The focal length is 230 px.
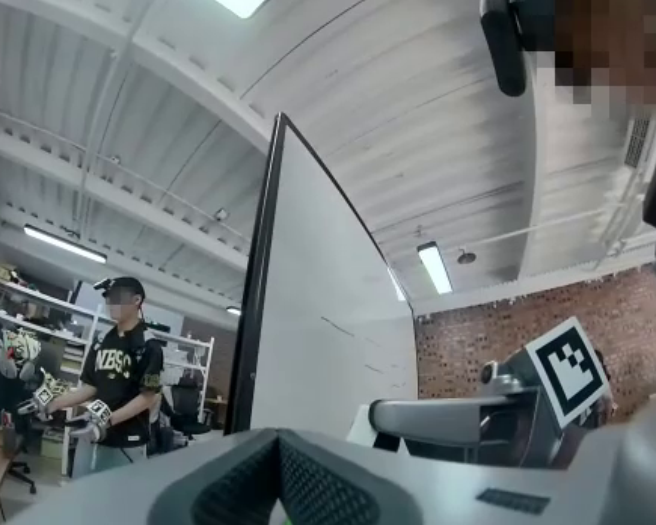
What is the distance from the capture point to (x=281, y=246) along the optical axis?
29.9 cm

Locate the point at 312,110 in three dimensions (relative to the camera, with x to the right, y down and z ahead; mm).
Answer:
(-74, -1166, 1655)

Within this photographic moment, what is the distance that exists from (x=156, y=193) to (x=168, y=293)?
8.336 feet

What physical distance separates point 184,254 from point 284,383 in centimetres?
369.9

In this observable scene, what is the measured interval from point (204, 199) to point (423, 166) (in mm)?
2236

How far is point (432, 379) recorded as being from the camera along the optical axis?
3.387m

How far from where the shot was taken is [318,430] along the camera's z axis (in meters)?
0.259

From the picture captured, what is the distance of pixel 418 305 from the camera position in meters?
4.172

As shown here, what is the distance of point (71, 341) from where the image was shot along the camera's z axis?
185.0 cm

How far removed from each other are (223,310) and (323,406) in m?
4.991

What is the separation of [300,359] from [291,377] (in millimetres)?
30

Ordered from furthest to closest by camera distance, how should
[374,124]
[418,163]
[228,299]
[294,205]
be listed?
1. [228,299]
2. [418,163]
3. [374,124]
4. [294,205]

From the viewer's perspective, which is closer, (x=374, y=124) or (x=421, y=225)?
(x=374, y=124)

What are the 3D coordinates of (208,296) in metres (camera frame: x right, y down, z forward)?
(-2.462, 0.650, 4.262)

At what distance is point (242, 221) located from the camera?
8.712 ft

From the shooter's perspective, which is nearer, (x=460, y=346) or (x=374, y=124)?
(x=374, y=124)

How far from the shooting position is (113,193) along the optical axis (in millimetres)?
1846

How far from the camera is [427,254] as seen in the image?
97.15 inches

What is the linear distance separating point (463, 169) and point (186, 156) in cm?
256.5

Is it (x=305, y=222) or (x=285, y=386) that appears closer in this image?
(x=285, y=386)

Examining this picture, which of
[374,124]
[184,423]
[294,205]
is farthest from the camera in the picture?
[184,423]

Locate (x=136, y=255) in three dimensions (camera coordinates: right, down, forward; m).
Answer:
(-3.234, -0.260, 3.094)

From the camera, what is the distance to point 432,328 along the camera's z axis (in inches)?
151.12
